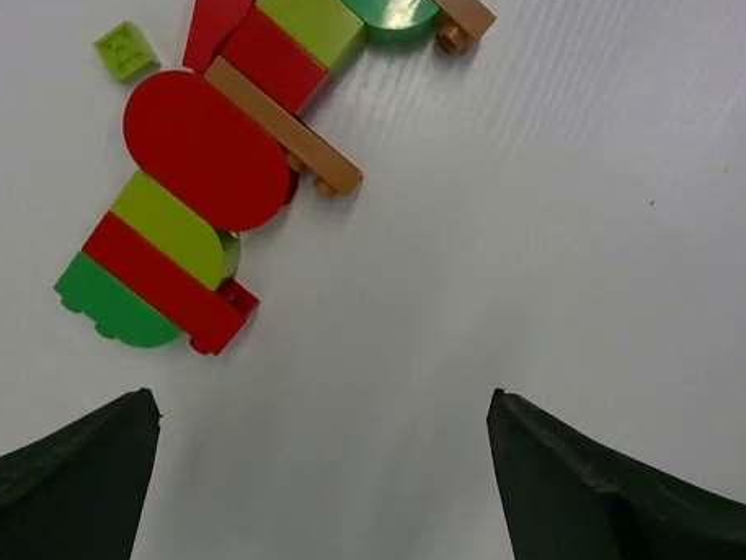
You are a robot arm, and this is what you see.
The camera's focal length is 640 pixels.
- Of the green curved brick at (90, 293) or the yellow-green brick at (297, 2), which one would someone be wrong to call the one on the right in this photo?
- the green curved brick
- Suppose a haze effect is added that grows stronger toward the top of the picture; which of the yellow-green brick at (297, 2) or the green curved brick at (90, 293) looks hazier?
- the yellow-green brick
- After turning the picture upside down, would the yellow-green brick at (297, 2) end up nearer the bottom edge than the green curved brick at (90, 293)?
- yes
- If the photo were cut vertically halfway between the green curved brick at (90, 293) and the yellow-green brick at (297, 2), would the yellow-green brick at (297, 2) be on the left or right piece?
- right
